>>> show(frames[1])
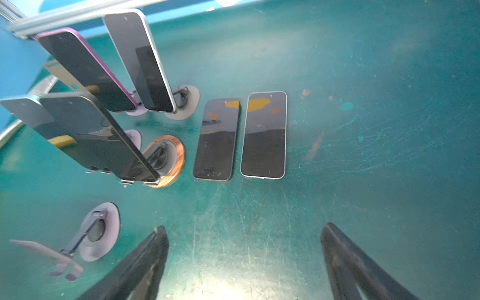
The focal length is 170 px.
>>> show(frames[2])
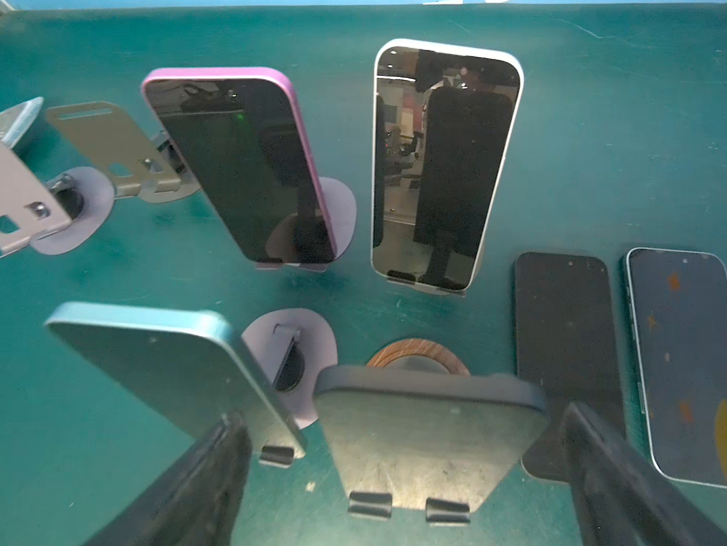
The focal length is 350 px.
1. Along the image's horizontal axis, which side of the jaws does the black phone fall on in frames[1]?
Left.
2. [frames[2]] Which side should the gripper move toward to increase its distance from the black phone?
Left.
